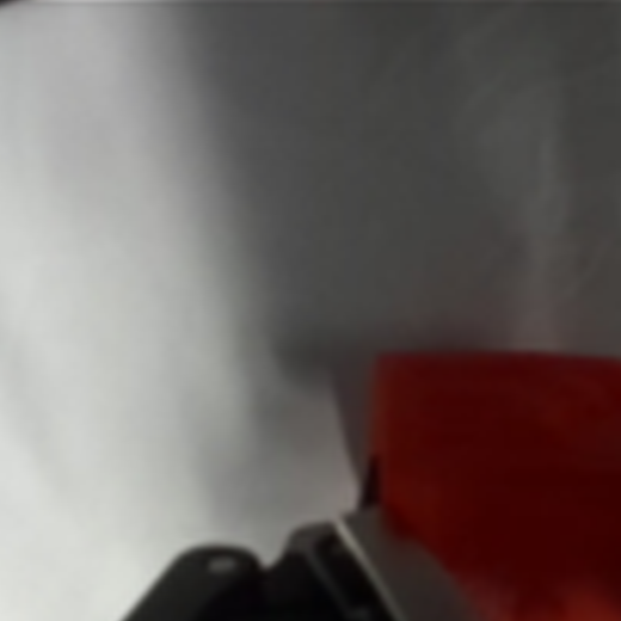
Query: What is the direct line distance between the spot at 187,236 and the spot at 9,46 in mm? Reply in plain English.
Result: The direct distance between the spot at 187,236 and the spot at 9,46 works out to 53 millimetres.
Query: Depth of the spot at 9,46 from the viewer in mm? Reply in plain English.
Result: The distance between the camera and the spot at 9,46 comes out to 169 millimetres.
Query: How far from the spot at 205,52 is the spot at 439,64 in mm? Reply in plain English.
Result: The spot at 439,64 and the spot at 205,52 sit about 50 millimetres from each other.
Query: How distant is the spot at 494,544 from the spot at 328,138 in mm? Reply in plain English.
Result: The distance from the spot at 328,138 to the spot at 494,544 is 99 millimetres.
Query: From this vantage point, how far off is the spot at 494,544 in mm? Reply in plain English.
Result: The photo places the spot at 494,544 at a depth of 105 millimetres.
Query: Less than 400 millimetres between the lens and the spot at 439,64?
Result: yes
Query: camera to the spot at 205,52 distance pls
Measure in mm. Reply in plain English.
Result: The photo places the spot at 205,52 at a depth of 167 millimetres.
Query: Along the viewing direction, how far away is the spot at 328,138 in mm? Reply in plain English.
Result: The depth at the spot at 328,138 is 169 millimetres.
